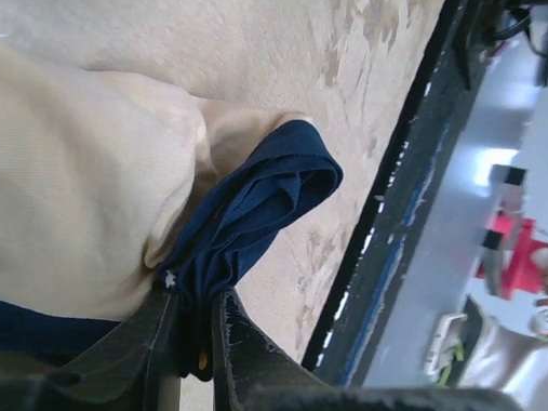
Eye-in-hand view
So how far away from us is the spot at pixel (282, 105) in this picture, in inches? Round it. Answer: About 7 inches from the camera.
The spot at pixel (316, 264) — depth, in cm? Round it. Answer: The spot at pixel (316, 264) sits about 26 centimetres away.
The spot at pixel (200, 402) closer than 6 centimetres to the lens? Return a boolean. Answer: True
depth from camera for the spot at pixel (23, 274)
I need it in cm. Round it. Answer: About 10 centimetres from the camera.
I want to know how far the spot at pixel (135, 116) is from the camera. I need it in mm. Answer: The camera is 105 millimetres from the spot at pixel (135, 116).
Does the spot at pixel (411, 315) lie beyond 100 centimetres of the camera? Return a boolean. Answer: False
